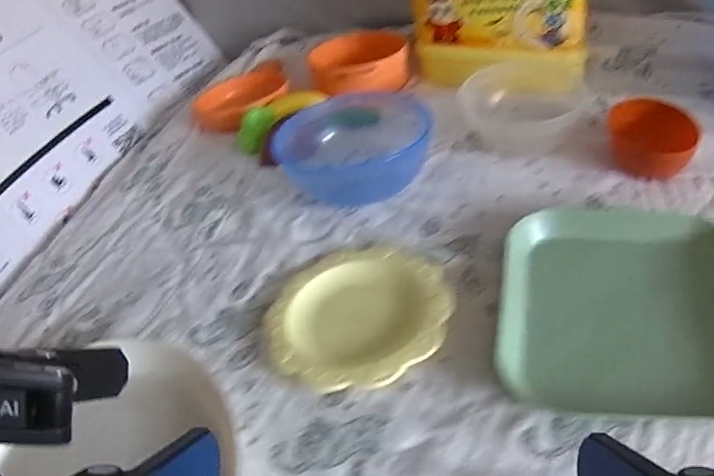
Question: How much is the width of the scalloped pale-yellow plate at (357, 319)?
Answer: 10.3 cm

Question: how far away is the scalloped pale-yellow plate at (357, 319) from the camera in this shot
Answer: 29.6 cm

